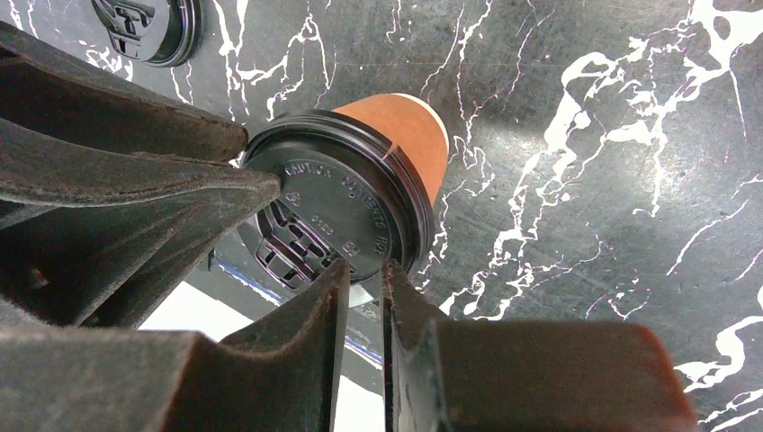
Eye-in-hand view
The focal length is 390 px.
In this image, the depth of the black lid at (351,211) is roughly 5.8 inches.
